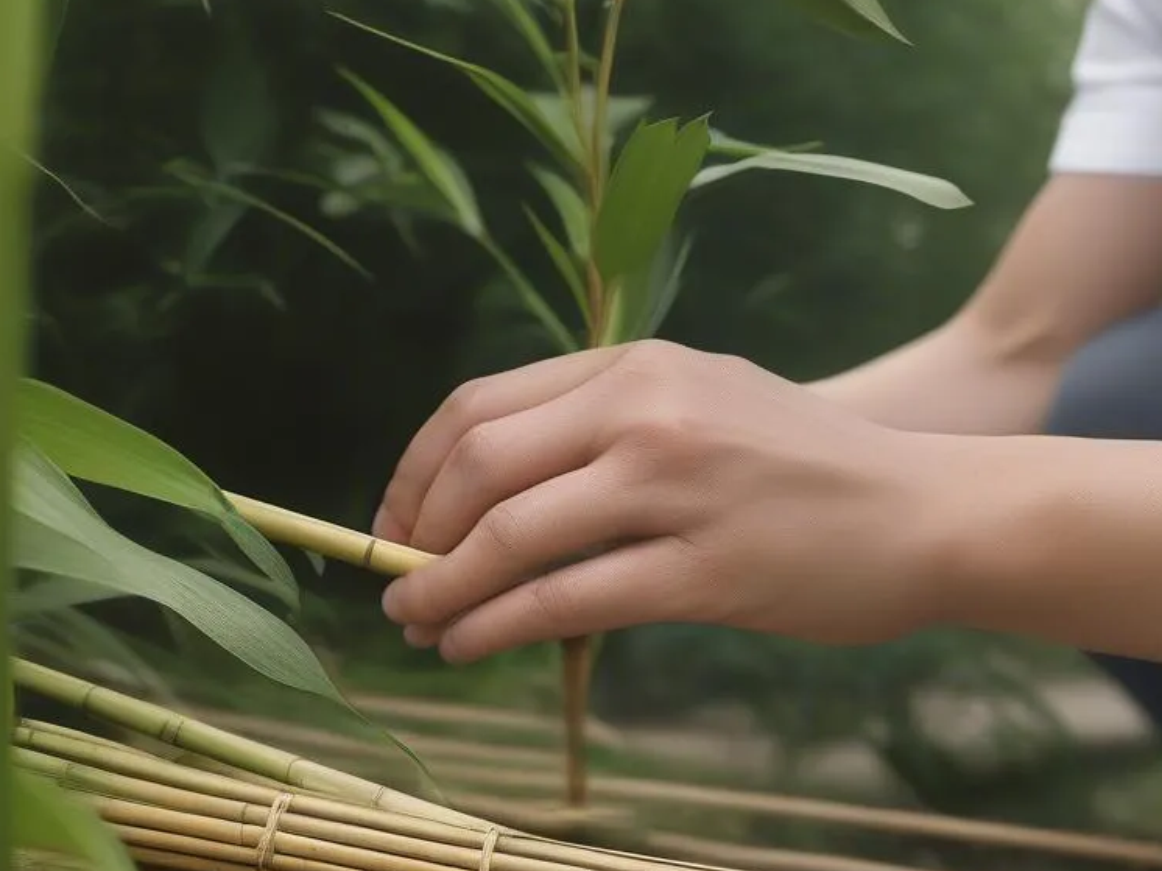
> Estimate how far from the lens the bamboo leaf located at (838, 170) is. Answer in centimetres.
79.3 cm
